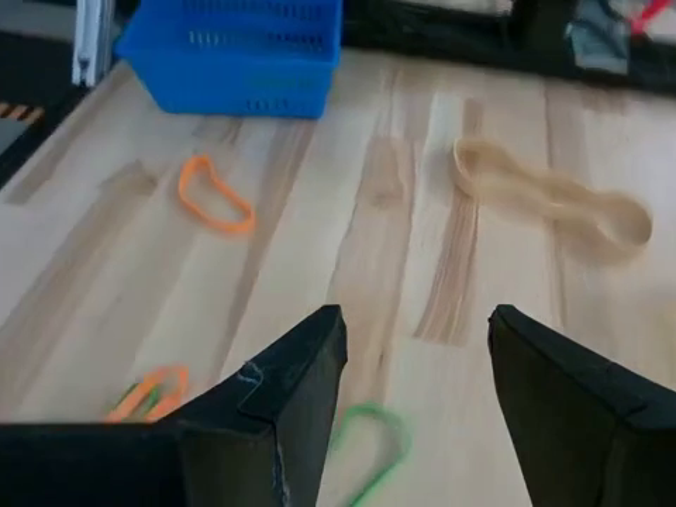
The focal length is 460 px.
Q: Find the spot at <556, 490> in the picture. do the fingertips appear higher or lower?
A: Higher
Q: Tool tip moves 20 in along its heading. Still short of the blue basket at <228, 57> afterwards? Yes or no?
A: No
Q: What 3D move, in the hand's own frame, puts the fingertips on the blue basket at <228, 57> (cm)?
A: left: 11.5, up: 6.9, forward: 24.3
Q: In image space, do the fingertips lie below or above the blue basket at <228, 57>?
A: Below
